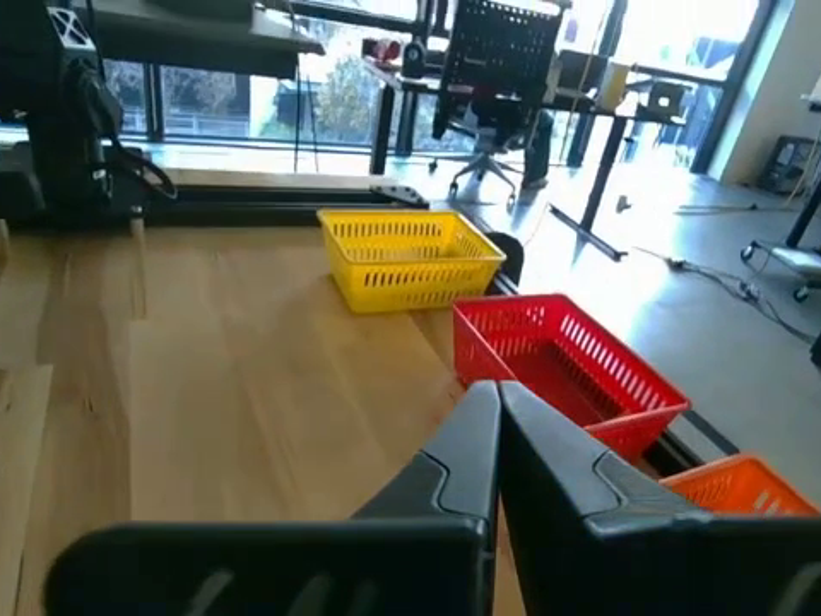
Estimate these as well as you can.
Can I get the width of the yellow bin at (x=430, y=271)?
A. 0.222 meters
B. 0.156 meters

B. 0.156 meters

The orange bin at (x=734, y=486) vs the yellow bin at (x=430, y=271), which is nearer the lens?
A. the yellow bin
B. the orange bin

B. the orange bin

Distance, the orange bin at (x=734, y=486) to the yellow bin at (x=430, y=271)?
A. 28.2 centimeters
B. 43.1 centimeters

A. 28.2 centimeters

